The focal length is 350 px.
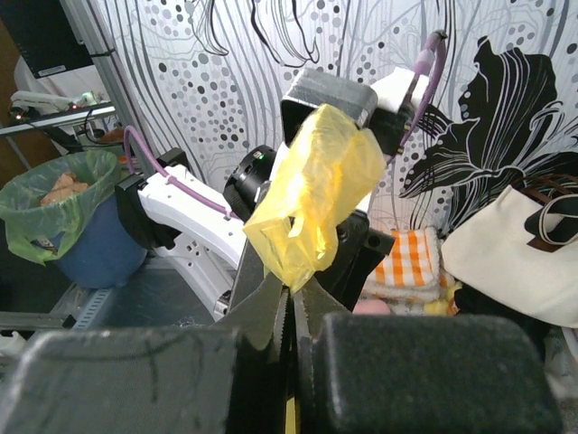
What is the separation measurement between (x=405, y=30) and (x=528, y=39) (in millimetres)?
188

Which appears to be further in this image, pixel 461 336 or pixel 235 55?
pixel 235 55

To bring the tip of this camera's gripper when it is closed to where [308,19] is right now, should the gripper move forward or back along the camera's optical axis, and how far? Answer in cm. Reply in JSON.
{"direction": "forward", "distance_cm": 40.5}

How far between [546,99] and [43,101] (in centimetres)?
106.9

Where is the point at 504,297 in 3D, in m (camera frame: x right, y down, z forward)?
(0.370, 0.130, 0.601)

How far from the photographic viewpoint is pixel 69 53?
28.93 inches

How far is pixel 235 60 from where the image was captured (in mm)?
609

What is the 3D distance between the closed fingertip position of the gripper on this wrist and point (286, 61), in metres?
0.539

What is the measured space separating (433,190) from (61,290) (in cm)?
94.3

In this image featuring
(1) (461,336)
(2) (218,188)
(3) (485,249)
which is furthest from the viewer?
(2) (218,188)

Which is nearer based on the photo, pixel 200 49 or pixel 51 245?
pixel 200 49

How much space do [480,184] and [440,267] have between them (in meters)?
0.190

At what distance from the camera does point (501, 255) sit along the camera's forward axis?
0.652 m

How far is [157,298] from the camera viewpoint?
839 mm

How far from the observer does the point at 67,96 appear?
83.9 centimetres

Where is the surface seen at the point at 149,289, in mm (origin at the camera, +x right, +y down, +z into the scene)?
(-349, 167, 866)

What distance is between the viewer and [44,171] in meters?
0.833

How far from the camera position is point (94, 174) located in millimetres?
853

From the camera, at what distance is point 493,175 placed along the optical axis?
703 millimetres

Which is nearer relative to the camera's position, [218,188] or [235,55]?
[235,55]

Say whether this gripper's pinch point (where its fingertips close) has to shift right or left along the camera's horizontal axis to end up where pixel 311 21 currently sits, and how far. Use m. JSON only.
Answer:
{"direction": "right", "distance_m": 0.033}

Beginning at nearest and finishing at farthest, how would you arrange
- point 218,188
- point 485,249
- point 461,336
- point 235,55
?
point 461,336
point 235,55
point 485,249
point 218,188

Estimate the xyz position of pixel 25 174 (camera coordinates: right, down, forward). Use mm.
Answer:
(-625, -113, 818)

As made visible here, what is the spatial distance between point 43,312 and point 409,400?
103.6cm

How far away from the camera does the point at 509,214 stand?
666 millimetres

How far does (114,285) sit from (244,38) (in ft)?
2.163

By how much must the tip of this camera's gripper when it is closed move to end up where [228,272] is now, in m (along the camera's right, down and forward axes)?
(-0.097, 0.060, 0.398)
